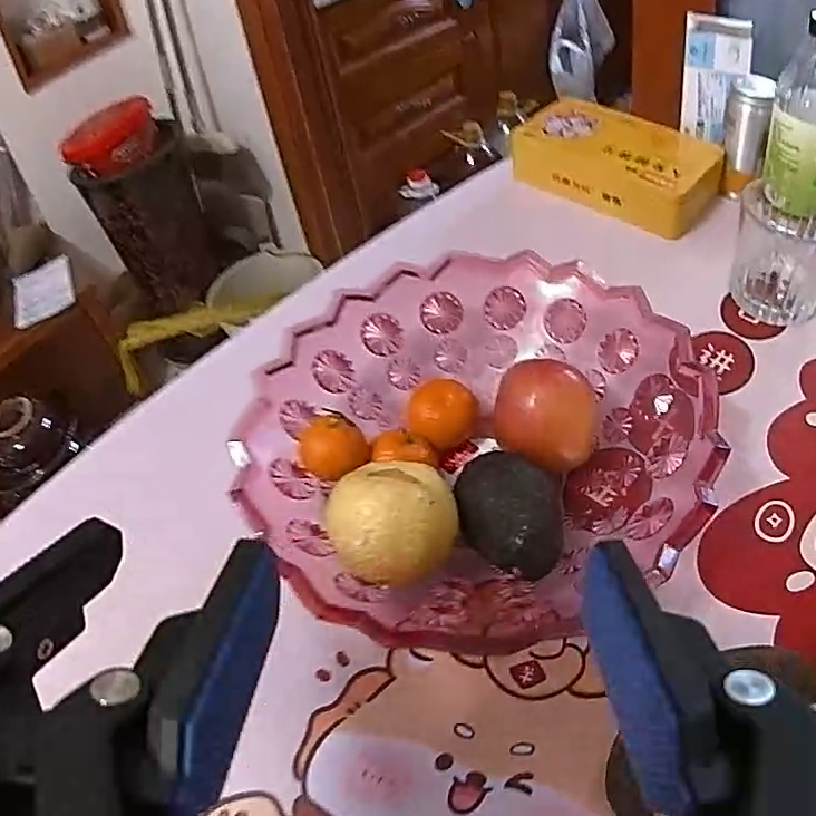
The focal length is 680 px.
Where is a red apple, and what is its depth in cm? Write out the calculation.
Location: (545, 415)
Opposite edges: (498, 387), (597, 436)
Span in pixels = √((597 − 498)² + (436 − 387)²) = 110 px
Physical span ≈ 6.3 cm
Distance = focal length × physical span / span in pixels = 680 × 6.3 / 110 = 38.9 cm
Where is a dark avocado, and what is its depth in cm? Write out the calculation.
Location: (508, 513)
Opposite edges: (453, 481), (563, 540)
Span in pixels = √((563 − 453)² + (540 − 481)²) = 125 px
Physical span ≈ 6.6 cm
Distance = focal length × physical span / span in pixels = 680 × 6.6 / 125 = 35.9 cm
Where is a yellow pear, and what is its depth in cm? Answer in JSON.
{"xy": [391, 521], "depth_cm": 31.8}
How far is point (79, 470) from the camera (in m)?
0.465
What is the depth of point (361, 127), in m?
1.419
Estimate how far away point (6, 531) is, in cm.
43.4
